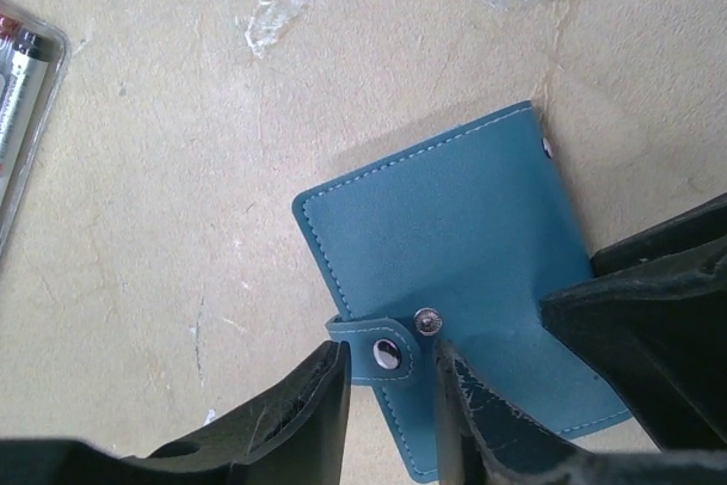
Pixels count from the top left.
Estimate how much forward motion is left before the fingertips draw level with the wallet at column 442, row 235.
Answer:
3.1 cm forward.
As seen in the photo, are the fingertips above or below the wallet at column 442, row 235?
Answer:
In the photo, the fingertips are below the wallet at column 442, row 235.
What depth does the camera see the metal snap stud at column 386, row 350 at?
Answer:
It's roughly 15.8 cm from the lens.
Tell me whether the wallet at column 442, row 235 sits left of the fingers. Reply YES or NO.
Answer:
NO
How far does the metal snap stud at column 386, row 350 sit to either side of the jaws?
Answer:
0.2 cm to the left or so.
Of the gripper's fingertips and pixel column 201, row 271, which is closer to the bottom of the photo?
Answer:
The gripper's fingertips are closer to the bottom edge than pixel column 201, row 271.
